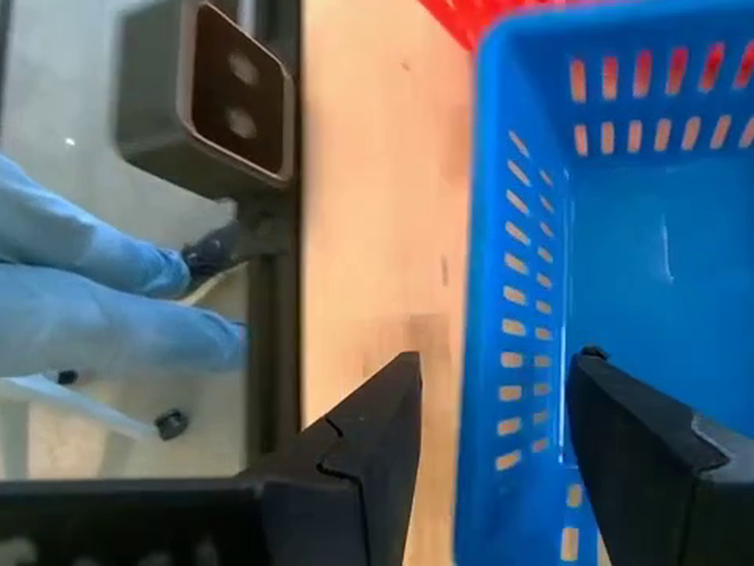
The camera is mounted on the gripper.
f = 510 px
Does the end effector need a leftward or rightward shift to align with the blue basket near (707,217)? Right.
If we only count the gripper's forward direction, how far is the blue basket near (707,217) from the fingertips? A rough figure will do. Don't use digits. Four centimetres.
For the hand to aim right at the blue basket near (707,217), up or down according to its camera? Up.
